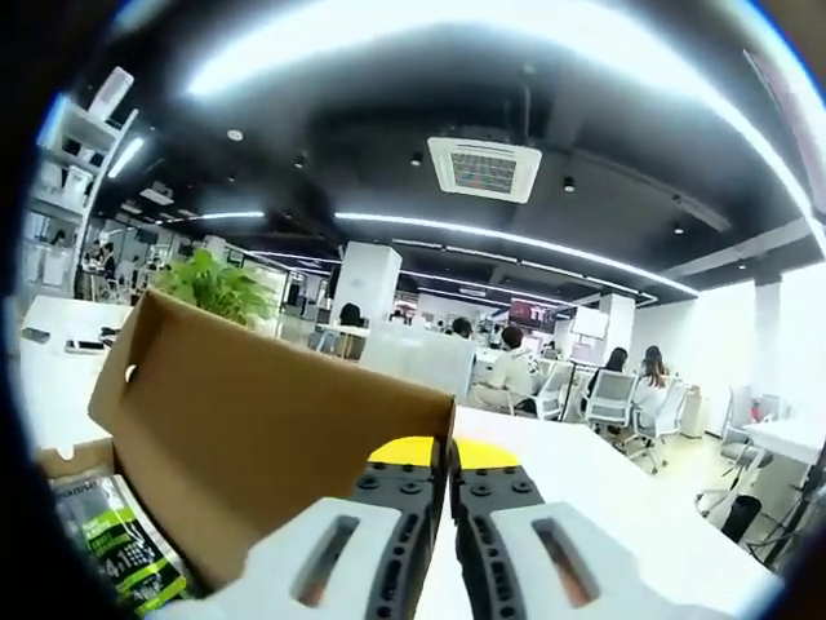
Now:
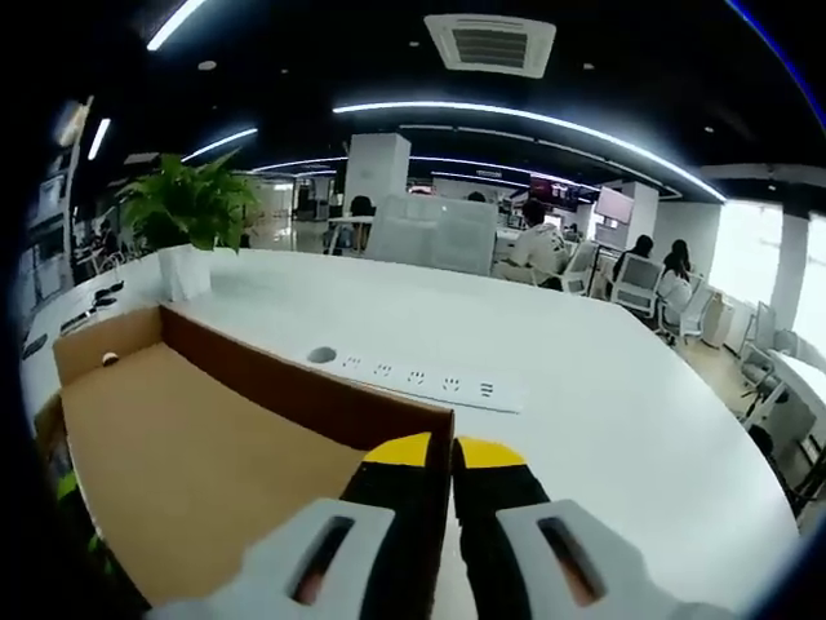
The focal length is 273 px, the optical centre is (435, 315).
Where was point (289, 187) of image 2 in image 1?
[282, 278]
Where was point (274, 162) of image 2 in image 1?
[272, 249]
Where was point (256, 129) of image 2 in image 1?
[262, 214]
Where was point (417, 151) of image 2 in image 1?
[407, 266]
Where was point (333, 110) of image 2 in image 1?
[335, 214]
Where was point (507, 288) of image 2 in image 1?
[484, 416]
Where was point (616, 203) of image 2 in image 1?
[592, 321]
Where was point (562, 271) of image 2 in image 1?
[537, 392]
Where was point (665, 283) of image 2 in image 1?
[639, 391]
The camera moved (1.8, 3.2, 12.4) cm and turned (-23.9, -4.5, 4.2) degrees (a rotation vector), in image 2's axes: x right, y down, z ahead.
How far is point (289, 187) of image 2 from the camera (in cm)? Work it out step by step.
Same point in image 1: (282, 278)
Lens distortion: too large to triangulate
Depth: about 426.3 cm
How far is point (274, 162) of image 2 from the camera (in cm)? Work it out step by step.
Same point in image 1: (272, 249)
Lens distortion: too large to triangulate
Depth: about 400.5 cm
